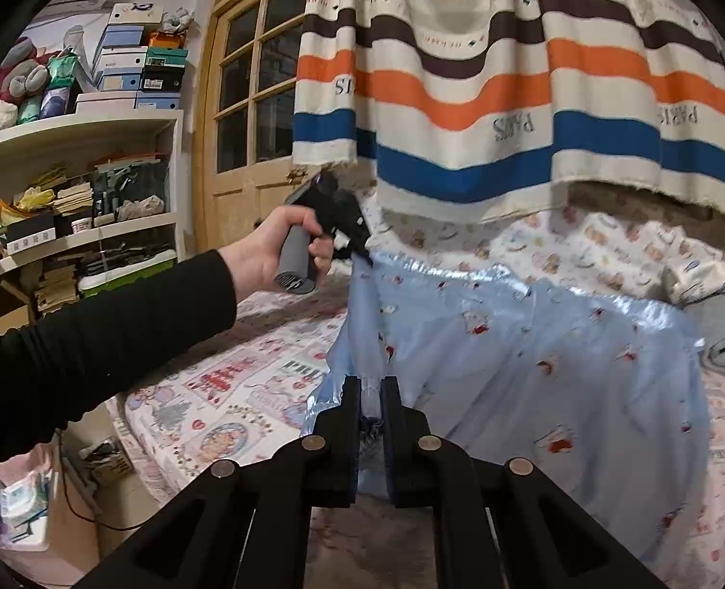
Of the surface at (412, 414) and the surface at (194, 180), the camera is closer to the surface at (412, 414).
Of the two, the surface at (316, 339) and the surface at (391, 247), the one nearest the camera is the surface at (316, 339).
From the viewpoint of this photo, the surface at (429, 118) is 399mm away.
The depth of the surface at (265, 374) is 215mm.
